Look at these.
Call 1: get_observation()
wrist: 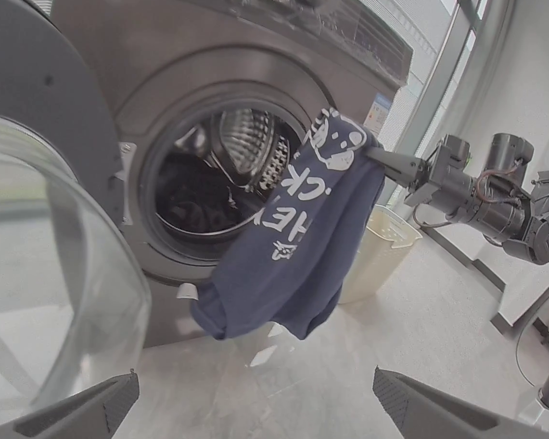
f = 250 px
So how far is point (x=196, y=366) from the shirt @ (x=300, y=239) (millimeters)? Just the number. 488
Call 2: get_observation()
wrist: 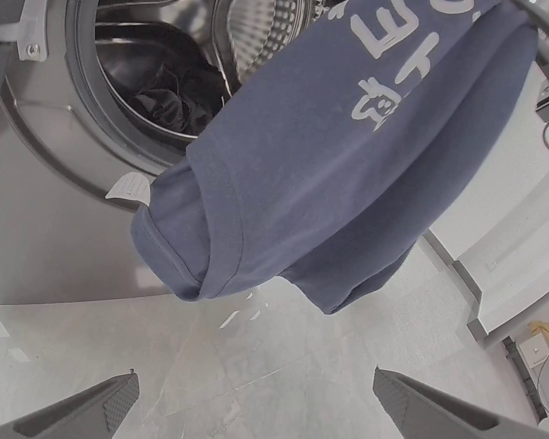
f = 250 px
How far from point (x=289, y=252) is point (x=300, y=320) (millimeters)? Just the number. 519
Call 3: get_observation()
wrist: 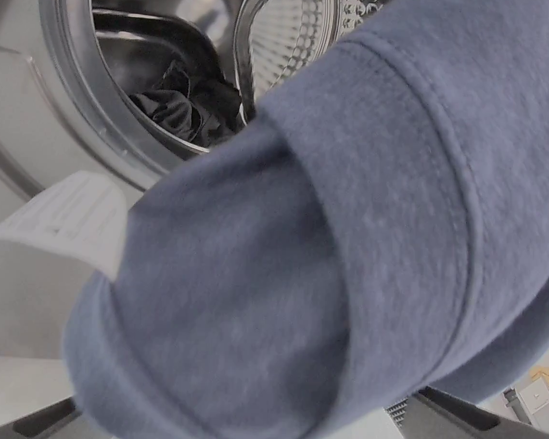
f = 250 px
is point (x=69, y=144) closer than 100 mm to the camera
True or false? False.
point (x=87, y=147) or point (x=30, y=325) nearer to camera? point (x=87, y=147)
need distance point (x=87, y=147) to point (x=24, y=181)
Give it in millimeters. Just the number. 49
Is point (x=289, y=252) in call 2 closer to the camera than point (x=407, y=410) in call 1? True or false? False.
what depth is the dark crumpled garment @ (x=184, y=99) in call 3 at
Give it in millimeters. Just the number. 278
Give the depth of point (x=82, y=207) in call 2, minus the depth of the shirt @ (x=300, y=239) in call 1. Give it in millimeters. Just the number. -97
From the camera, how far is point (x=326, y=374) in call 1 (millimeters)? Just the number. 682
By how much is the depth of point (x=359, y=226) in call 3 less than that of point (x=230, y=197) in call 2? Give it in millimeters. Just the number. 111
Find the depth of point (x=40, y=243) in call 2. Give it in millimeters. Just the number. 234
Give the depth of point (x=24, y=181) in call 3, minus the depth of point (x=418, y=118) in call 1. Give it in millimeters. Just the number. -1782
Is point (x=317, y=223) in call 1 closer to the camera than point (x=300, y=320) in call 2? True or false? True.
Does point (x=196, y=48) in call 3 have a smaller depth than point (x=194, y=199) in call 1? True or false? True.
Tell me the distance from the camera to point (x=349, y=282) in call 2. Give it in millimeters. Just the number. 220
